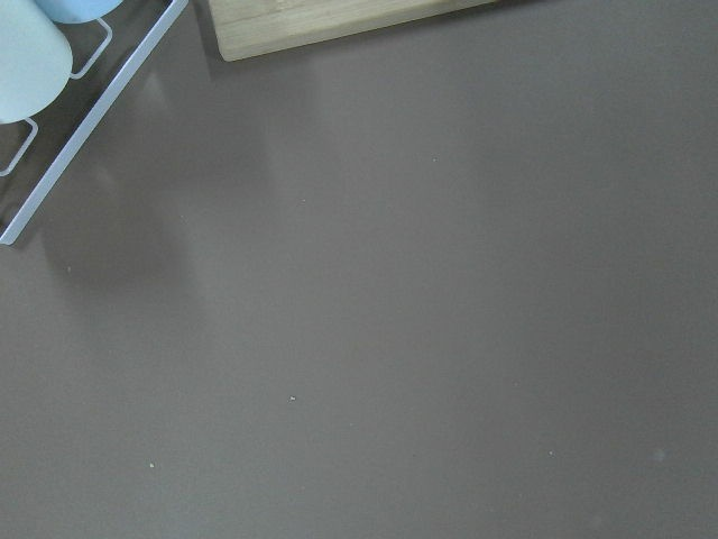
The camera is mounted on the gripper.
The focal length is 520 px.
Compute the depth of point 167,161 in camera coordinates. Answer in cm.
38.2 centimetres.

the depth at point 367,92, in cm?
38.5 centimetres.

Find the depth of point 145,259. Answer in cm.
37.8 centimetres.

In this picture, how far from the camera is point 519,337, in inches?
14.8 inches.

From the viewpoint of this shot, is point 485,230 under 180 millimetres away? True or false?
False.

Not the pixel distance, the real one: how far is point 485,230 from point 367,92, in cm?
13.3 centimetres.

